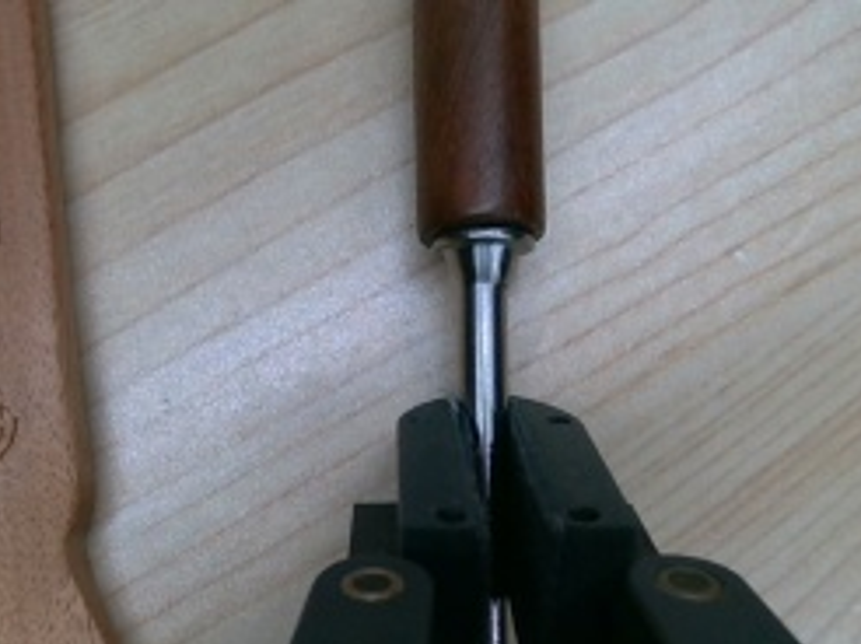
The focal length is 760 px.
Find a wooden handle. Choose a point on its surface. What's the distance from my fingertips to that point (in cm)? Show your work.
Where the fingertips would meet: at (468, 470), depth: about 11.4 cm
Wooden handle: at (477, 57), depth: about 8.7 cm
Ahead = object depth - fingertip depth = 8.7 - 11.4 = -2.7 cm
Right of the fingertips: about -0.1 cm
Down from the fingertips: about -4.9 cm
Total distance = sqrt(ahead^2 + right^2 + down^2) = sqrt((-2.7)^2 + (-0.1)^2 + (-4.9)^2) = 5.6 cm
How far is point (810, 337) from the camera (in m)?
0.116
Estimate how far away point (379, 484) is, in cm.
11.2
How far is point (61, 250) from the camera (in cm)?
10.4
